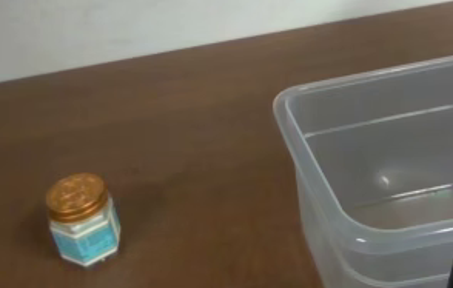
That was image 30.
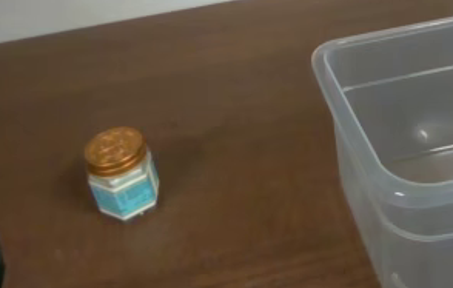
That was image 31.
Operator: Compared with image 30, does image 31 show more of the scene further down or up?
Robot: down
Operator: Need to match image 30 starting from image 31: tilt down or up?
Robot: up
